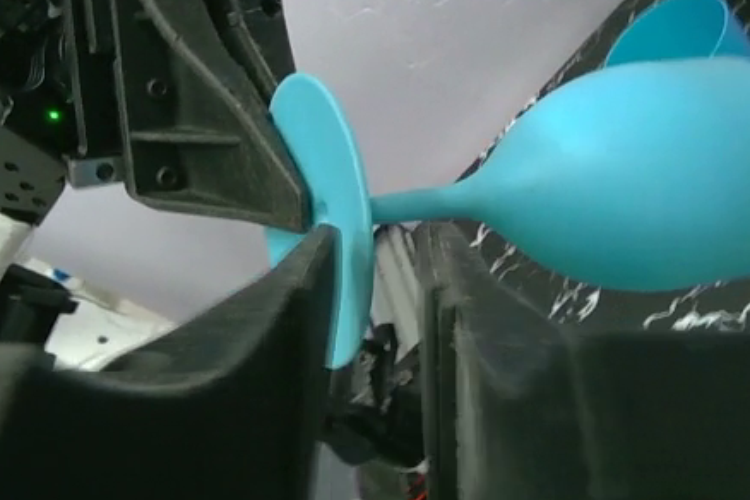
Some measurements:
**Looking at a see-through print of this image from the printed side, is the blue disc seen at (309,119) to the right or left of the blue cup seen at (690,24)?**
left

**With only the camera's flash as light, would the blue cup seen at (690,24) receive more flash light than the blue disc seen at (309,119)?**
no

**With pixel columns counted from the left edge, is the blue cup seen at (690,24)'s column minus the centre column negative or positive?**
positive

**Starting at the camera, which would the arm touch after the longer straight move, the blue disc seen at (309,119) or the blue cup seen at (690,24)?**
the blue cup

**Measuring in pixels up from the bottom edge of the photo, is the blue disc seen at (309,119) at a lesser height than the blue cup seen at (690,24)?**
yes

